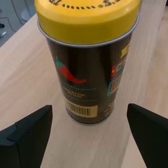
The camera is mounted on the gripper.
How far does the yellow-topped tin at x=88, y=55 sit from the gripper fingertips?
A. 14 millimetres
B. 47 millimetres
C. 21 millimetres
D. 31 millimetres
B
